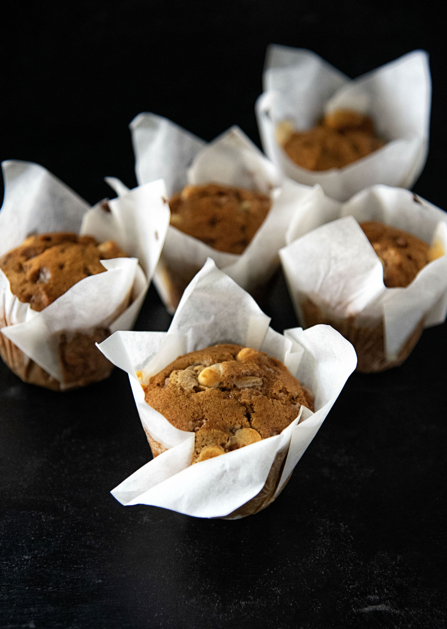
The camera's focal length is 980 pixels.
**the muffin in white wrapper at pixel column 247, row 463 how wide
[millimeters]**
95 mm

**What's the real length of the foreground muffin at pixel column 227, row 397, longest dimension? [millimeters]**
69 mm

**Straight-line distance, the foreground muffin at pixel column 227, row 397 to the muffin in white wrapper at pixel column 247, row 463? [millimeters]**
41 mm

